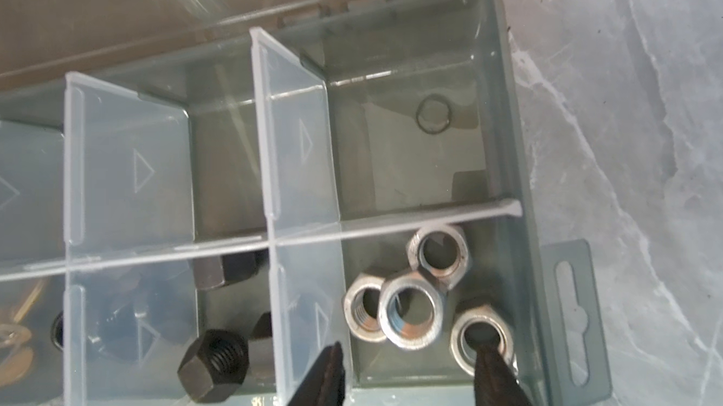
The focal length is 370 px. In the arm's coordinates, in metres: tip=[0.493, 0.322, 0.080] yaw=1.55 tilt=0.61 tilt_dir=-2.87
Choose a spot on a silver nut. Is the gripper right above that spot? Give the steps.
Silver nut: at (480, 314)
Where the gripper would land: (427, 315)
Offset right in the image ≈ 0.019 m
Offset up in the image ≈ 0.000 m
Image right, in the arm's axes = (cos(yaw), sin(yaw)) = (cos(1.55), sin(1.55)) = (0.021, 1.000)
Image up, in the arm's axes = (-sin(yaw), cos(yaw)) = (-1.000, 0.021)
Move = offset right · image right + offset up · image up = 0.019 · (0.021, 1.000) + 0.000 · (-1.000, 0.021) = (0.000, 0.019) m
Goal = tip + move = (0.493, 0.322) + (0.000, 0.019) = (0.493, 0.341) m
Distance to move = √(0.000² + 0.019²) = 0.019 m
Lined up (within 0.02 m)? 0.019 < 0.02, so yes
